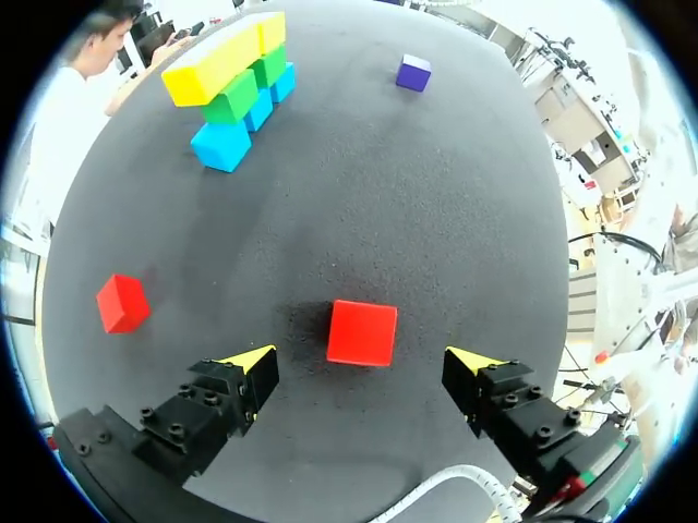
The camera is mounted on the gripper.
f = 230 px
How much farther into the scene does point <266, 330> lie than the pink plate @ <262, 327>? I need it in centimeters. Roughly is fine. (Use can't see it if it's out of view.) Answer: can't see it
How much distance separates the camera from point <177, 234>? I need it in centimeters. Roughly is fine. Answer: around 12 centimetres
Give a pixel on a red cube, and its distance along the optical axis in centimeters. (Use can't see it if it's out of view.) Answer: <362, 332>, 10 centimetres
